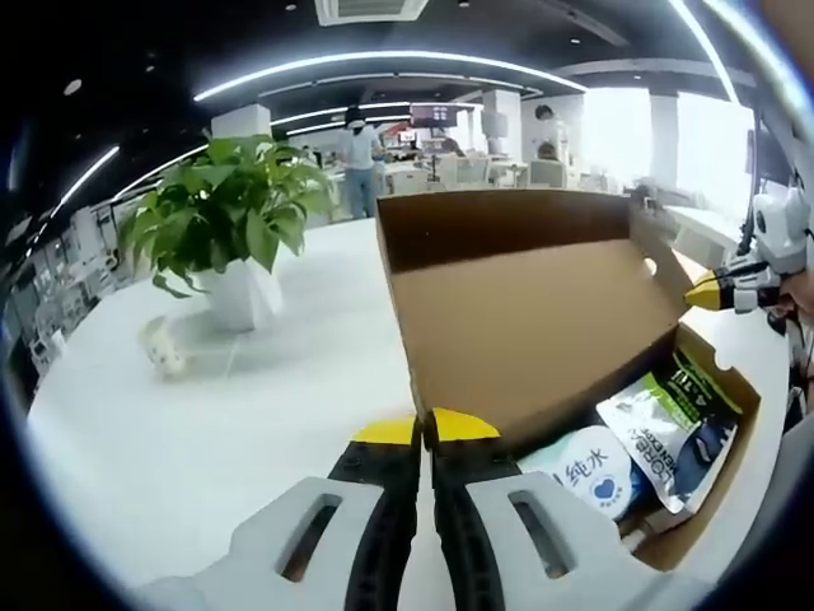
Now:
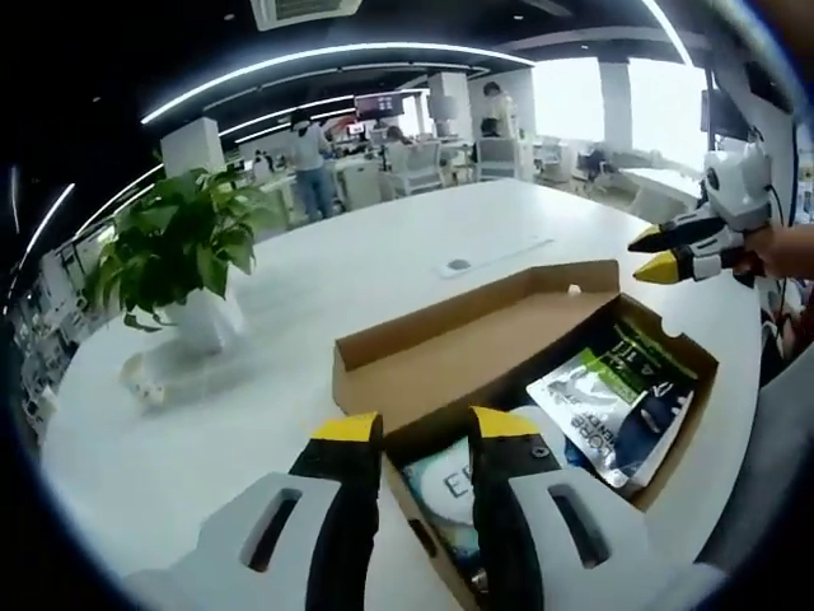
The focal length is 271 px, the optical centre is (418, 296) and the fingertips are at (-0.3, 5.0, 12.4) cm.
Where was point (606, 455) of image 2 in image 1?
[666, 481]
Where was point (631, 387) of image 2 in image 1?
[687, 415]
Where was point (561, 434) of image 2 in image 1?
[627, 457]
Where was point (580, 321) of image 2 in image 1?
[648, 344]
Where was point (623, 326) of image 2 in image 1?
[680, 355]
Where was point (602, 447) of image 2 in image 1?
[662, 472]
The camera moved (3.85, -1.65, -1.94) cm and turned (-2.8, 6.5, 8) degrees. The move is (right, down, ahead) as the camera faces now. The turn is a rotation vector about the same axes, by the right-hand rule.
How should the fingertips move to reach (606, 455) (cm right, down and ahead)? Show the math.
In image 1: (666, 481)
Lens distortion: too large to triangulate
Depth by eye: about 13.1 cm
Right of the camera: about 13.3 cm
Down from the camera: about 11.3 cm
Offset = (right, down, depth) - fingertips = (13.3, 11.3, 13.1) - (-0.3, 5.0, 12.4) = (13.6, 6.3, 0.7) cm
If I closed now, would that point be between the fingertips? no
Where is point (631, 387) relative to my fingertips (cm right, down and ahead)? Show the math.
In image 1: (687, 415)
Lens distortion: too large to triangulate
Depth by eye: about 17.1 cm
Right of the camera: about 18.6 cm
Down from the camera: about 8.0 cm
Offset = (right, down, depth) - fingertips = (18.6, 8.0, 17.1) - (-0.3, 5.0, 12.4) = (18.9, 3.0, 4.7) cm
If I closed now, would that point be between the fingertips? no
